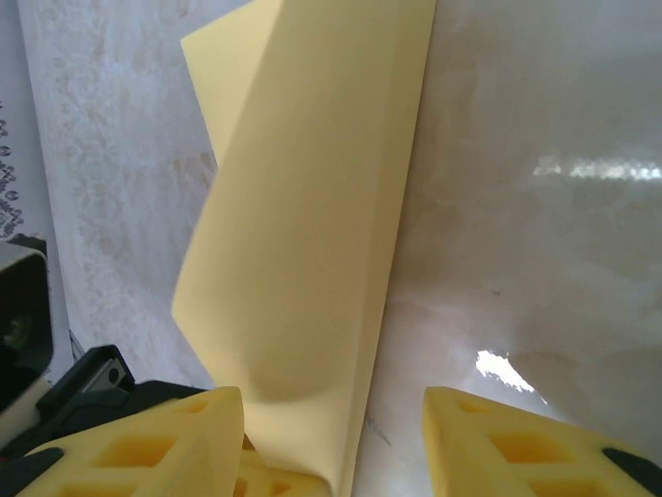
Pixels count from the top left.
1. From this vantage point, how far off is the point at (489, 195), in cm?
9.7 cm.
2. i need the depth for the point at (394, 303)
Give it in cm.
12.5 cm.
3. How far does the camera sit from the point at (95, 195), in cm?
36.5 cm.
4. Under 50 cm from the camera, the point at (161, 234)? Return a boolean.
True
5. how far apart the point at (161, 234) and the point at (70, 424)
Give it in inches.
5.7 in.
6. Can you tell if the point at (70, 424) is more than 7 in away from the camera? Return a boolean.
False
